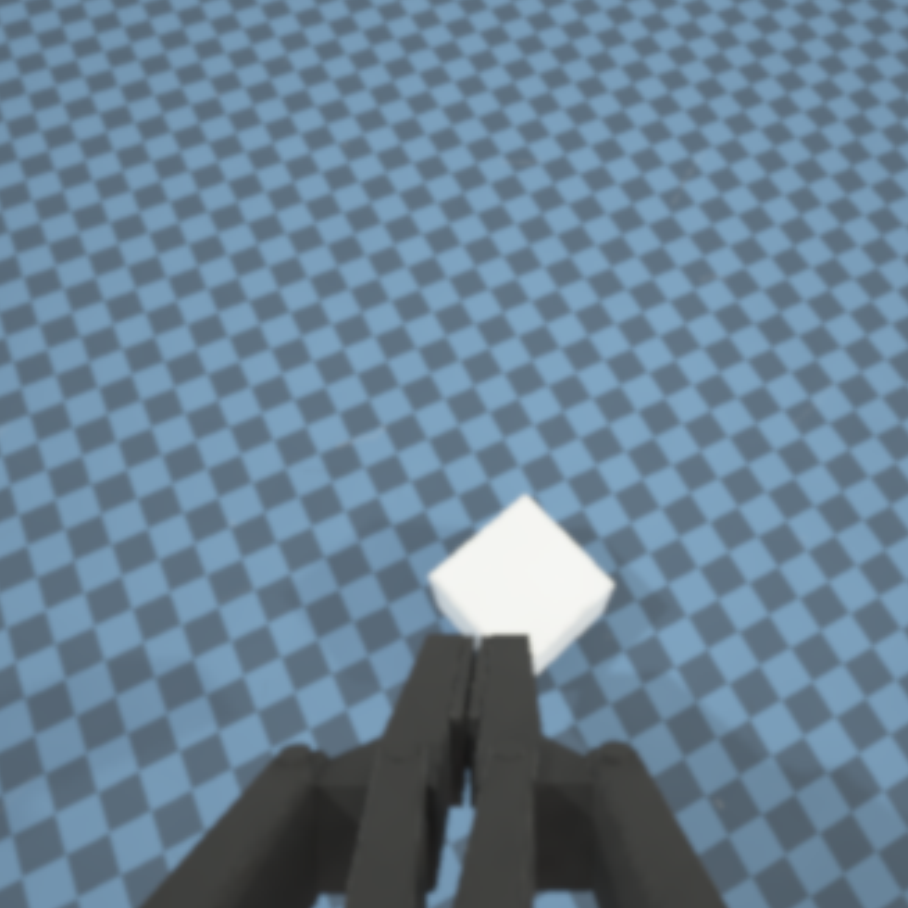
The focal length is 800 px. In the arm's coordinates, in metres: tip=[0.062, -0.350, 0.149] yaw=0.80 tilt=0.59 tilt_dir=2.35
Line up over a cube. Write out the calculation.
Cube: pixel (523, 581)
Where the gripper would land: (485, 708)
Offset right in the image ≈ 0.010 m
Offset up in the image ≈ 0.026 m
Image right, in the arm's axes = (cos(yaw), sin(yaw)) = (cos(0.80), sin(0.80)) = (0.697, 0.717)
Image up, in the arm's axes = (-sin(yaw), cos(yaw)) = (-0.717, 0.697)
Move = offset right · image right + offset up · image up = 0.010 · (0.697, 0.717) + 0.026 · (-0.717, 0.697) = (-0.012, 0.025) m
Target = tip + move = (0.062, -0.350) + (-0.012, 0.025) = (0.050, -0.325) m
Distance to move = √((-0.012)² + 0.025²) = 0.028 m
Lined up to begin with (within 0.02 m)? 0.028 ≥ 0.02, so no
